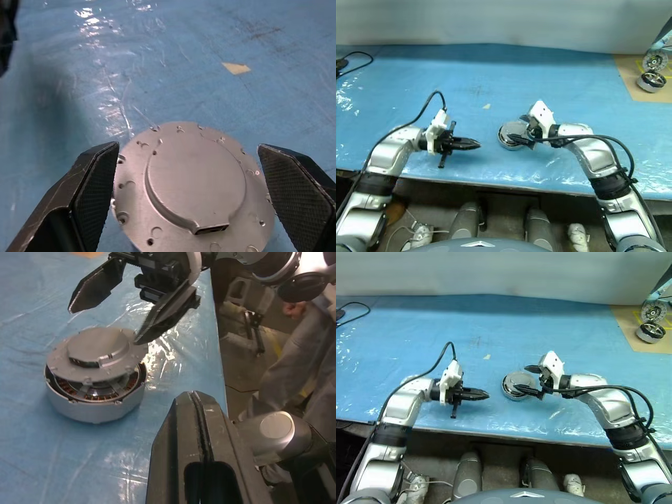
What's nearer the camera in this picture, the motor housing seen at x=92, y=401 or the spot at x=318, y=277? the motor housing seen at x=92, y=401
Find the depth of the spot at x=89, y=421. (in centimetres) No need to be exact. 18 cm
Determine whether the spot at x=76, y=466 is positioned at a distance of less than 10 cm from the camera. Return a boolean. false
